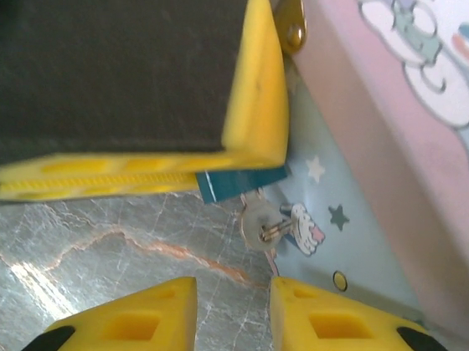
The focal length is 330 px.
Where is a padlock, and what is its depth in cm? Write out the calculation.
Location: (257, 224)
Opposite edges: (243, 238), (272, 205)
Size in pixels = √((272 − 243)² + (238 − 205)²) = 44 px
Physical size ≈ 1.4 cm
Depth = focal length × physical size ÷ size in pixels = 330 × 1.4 ÷ 44 = 10.5 cm
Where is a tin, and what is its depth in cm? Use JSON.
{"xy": [398, 164], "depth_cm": 6.1}
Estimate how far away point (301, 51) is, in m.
0.071
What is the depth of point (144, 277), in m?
0.167
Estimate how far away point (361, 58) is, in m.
0.061
